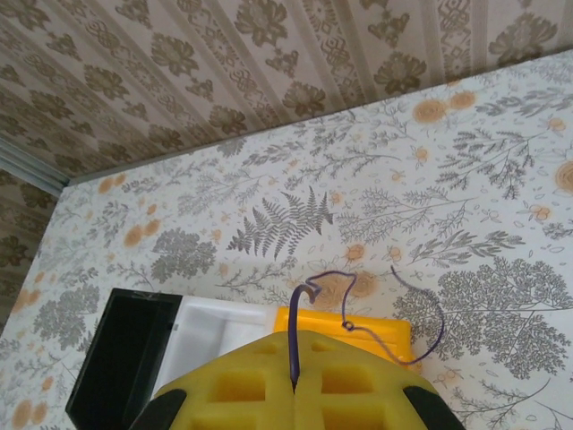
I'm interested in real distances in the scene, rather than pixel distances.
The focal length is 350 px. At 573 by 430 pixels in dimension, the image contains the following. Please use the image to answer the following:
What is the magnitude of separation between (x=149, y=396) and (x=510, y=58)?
61.9 centimetres

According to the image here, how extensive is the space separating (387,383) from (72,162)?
2.858 ft

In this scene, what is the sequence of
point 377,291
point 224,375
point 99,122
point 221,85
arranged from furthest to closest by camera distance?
point 99,122
point 221,85
point 377,291
point 224,375

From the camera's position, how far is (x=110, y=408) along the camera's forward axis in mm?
419

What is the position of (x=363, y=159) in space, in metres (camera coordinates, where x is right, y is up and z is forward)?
(0.098, 0.072, 0.463)

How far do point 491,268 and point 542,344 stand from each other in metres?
0.07

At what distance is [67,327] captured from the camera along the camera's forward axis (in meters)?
0.56

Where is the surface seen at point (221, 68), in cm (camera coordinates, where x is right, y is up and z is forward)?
(-9.6, 20.9, 49.7)

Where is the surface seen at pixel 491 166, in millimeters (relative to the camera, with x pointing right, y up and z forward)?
(224, 54, 384)

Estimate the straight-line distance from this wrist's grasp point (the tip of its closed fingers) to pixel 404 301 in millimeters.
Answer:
297

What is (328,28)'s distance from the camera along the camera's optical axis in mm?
425

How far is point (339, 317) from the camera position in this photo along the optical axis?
0.30 m

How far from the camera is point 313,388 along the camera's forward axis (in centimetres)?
6.4

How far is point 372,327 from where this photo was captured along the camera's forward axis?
0.29 metres

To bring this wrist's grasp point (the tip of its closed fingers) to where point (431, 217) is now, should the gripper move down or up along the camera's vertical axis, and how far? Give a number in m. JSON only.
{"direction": "up", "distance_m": 0.033}

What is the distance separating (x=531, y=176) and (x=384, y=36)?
0.23 meters

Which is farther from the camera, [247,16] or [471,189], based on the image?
[247,16]

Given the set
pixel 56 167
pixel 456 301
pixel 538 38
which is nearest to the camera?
pixel 456 301

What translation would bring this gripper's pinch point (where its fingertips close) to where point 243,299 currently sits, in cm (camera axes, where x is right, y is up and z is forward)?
(-5.9, -7.2, 35.1)

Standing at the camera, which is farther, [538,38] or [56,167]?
[56,167]

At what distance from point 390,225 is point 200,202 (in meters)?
0.31

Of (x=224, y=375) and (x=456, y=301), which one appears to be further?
(x=456, y=301)

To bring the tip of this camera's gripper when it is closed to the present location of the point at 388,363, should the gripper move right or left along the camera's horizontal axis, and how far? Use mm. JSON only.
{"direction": "right", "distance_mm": 19}

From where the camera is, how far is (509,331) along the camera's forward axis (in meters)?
0.31

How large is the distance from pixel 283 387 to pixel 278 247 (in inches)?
15.47

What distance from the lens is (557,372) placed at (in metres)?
0.28

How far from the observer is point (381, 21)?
0.41 metres
